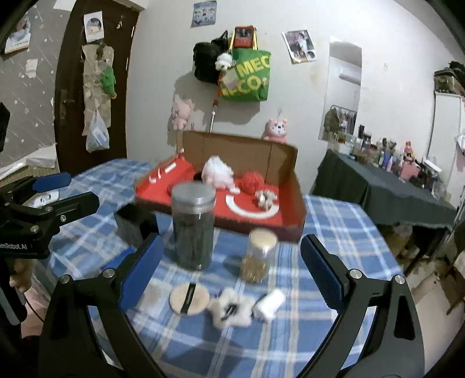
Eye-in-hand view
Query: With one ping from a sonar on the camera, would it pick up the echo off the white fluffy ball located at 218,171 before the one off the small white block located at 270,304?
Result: No
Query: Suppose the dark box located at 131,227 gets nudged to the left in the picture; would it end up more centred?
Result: No
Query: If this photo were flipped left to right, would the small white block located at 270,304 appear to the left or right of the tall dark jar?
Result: Left
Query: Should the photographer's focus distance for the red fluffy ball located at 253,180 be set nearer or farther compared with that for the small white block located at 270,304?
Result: Farther
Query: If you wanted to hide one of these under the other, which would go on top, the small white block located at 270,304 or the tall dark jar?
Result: The tall dark jar
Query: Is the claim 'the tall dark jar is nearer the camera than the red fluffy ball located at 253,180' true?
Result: Yes
